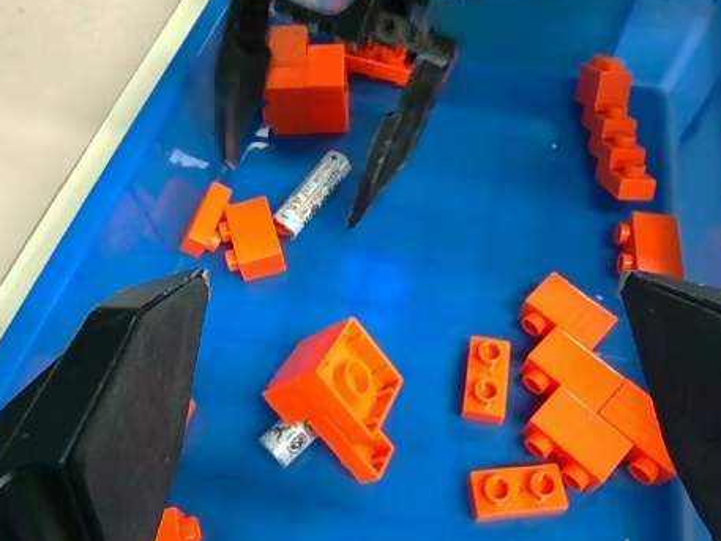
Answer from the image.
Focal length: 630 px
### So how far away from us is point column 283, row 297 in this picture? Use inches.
About 9.7 inches.

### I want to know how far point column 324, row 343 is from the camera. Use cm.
20.3 centimetres, roughly.

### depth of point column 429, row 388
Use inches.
Close to 8.9 inches.

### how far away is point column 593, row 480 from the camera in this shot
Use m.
Roughly 0.196 metres.

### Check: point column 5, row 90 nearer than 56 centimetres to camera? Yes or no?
yes

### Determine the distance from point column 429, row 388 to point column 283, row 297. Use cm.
My estimate is 6.7 centimetres.

